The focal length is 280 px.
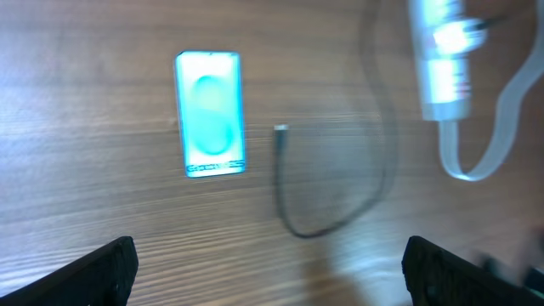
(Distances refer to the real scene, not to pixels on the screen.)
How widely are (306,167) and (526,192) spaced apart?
543mm

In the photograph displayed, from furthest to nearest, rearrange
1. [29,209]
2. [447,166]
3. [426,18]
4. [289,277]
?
1. [447,166]
2. [426,18]
3. [289,277]
4. [29,209]

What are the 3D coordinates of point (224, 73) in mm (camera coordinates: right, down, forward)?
(-57, -97, 331)

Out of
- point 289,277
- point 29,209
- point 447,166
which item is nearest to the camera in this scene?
point 29,209

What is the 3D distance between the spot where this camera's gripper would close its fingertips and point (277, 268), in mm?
317

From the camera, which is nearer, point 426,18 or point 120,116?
point 120,116

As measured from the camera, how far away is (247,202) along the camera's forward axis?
362 mm

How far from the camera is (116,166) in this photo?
0.994ft

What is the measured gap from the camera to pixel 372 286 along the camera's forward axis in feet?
1.484

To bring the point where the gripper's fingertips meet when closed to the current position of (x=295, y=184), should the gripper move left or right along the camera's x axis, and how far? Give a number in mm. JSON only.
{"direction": "right", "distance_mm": 33}

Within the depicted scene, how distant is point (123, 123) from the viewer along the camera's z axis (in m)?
0.303

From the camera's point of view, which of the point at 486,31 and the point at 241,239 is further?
the point at 486,31

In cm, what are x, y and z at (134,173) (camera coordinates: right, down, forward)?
(-15.6, 2.3, 31.1)

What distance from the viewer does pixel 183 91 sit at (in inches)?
12.46

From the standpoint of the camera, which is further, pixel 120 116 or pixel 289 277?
pixel 289 277

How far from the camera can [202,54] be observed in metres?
0.320

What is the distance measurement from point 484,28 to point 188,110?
555 mm

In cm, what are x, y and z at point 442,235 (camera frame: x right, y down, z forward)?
(31.3, 14.9, 50.3)

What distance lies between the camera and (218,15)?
1.087 feet

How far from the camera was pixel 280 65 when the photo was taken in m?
0.364

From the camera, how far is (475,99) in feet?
1.671

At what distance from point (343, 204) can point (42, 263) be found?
0.375 m

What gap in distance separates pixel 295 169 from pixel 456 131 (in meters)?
0.328

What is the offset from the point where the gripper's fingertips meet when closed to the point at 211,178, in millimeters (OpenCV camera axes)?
(-75, -3, 247)

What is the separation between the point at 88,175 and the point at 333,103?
1.048 feet

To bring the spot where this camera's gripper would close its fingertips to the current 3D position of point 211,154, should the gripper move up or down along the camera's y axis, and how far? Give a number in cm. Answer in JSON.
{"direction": "up", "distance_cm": 3.3}

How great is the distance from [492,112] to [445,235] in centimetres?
25.5
